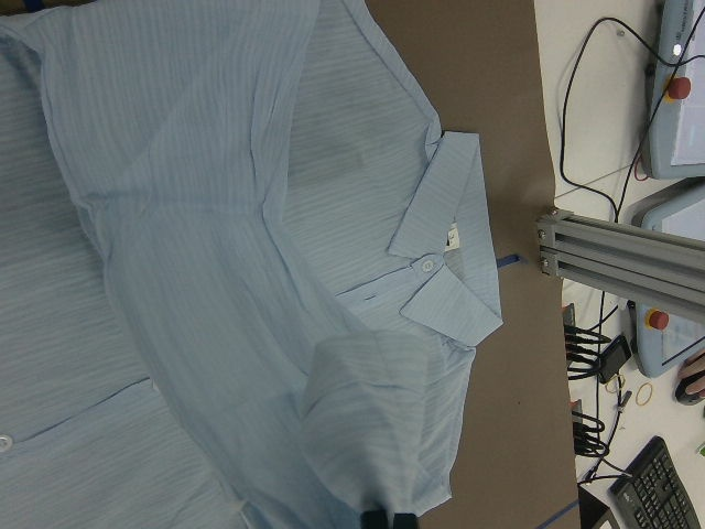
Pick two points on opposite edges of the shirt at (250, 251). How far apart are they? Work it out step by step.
True size ≈ 33.9 cm
Edges: (113, 304), (479, 163)
Apparent size = sqrt((479 - 113)^2 + (304 - 163)^2) = 392 px
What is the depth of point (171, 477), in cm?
42.4
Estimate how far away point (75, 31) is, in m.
0.318
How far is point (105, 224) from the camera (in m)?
0.351
